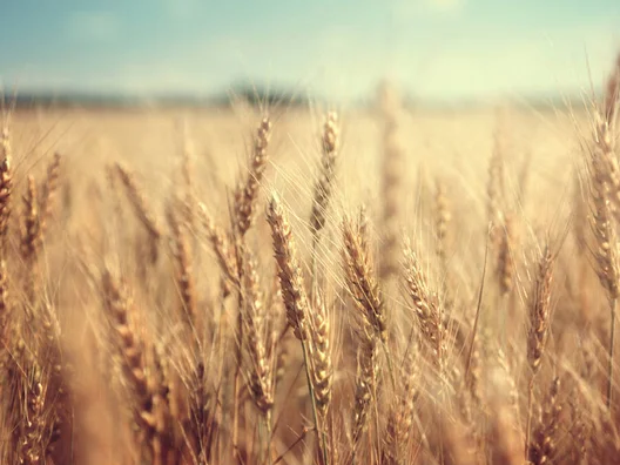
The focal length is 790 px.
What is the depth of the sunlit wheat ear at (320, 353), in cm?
54.5
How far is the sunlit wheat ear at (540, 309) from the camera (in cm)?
55.0
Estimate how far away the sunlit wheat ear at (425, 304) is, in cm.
54.1
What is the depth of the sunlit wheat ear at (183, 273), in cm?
70.7
